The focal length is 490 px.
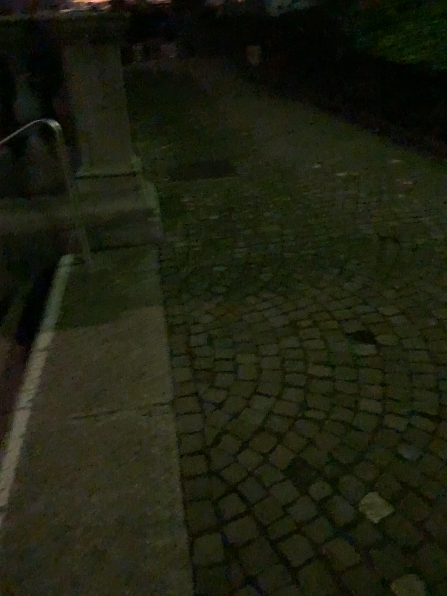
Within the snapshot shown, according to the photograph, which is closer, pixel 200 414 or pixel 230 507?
pixel 230 507

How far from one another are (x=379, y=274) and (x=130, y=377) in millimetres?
1576

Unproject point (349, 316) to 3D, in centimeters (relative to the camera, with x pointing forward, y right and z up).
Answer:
(254, 65, -13)

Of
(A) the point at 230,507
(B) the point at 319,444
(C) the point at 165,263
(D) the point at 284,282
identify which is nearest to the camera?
(A) the point at 230,507

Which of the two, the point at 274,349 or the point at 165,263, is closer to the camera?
the point at 274,349

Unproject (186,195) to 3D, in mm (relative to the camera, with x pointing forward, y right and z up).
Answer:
(4371, -322, 852)

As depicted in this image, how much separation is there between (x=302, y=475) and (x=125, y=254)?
2088 mm

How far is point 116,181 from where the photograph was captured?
3.39 m

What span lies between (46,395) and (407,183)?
137 inches

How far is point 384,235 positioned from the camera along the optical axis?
3371mm

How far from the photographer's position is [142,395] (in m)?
2.08

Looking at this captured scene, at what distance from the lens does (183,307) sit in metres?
2.72

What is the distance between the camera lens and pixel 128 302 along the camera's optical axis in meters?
2.80

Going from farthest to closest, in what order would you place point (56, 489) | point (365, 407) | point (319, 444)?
point (365, 407) > point (319, 444) > point (56, 489)

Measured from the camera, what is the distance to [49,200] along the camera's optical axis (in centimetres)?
337

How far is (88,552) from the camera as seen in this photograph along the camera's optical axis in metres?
1.47

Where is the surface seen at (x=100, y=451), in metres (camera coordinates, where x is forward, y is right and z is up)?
(1.81, -0.45, -0.59)

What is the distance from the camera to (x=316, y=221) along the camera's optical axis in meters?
3.71

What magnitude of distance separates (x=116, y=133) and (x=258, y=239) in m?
1.20

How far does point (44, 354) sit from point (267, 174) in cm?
296

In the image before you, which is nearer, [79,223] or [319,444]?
[319,444]

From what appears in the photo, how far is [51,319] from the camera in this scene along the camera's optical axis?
2699 millimetres

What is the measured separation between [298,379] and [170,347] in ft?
2.11
